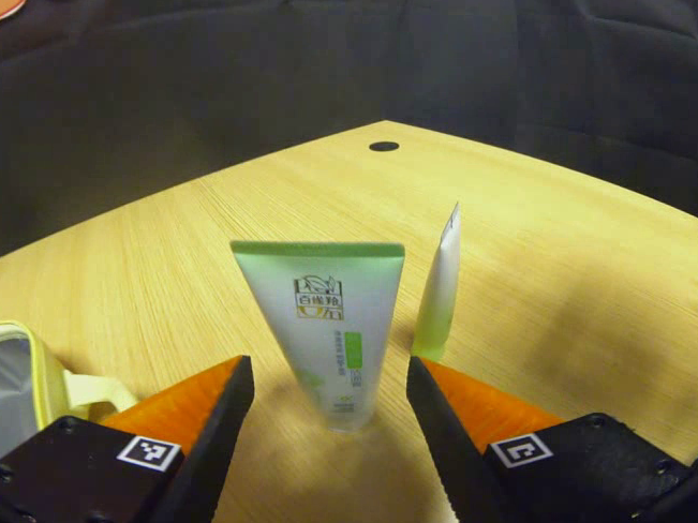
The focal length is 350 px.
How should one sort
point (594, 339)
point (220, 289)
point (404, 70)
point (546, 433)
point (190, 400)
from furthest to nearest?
1. point (404, 70)
2. point (220, 289)
3. point (594, 339)
4. point (190, 400)
5. point (546, 433)

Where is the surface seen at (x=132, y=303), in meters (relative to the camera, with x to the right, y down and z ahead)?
(-0.213, 0.056, 0.287)

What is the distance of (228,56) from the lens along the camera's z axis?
425 millimetres

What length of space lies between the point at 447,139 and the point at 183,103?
1.616 ft

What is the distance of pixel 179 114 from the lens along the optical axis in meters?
0.440

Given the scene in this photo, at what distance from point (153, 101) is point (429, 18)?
0.679 meters

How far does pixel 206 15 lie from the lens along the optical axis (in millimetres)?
350

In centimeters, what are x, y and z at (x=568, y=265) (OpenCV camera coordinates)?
(22.8, 1.3, 30.1)

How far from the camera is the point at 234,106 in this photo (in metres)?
0.494

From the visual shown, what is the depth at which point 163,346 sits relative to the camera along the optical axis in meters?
0.245

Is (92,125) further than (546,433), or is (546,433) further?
(92,125)

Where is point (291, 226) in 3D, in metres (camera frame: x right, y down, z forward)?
(-0.068, -0.046, 0.391)

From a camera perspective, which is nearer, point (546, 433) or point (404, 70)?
point (546, 433)

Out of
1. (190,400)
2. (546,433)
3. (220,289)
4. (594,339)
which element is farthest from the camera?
(220,289)

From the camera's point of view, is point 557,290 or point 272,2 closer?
point 557,290

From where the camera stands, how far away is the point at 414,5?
22.20 inches

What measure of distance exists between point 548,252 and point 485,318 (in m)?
0.131

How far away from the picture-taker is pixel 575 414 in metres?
0.178

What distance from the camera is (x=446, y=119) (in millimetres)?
840

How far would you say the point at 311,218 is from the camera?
402 mm

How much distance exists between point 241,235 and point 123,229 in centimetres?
19.3

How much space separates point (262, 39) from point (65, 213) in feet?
1.550

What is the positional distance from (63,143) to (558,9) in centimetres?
115.9
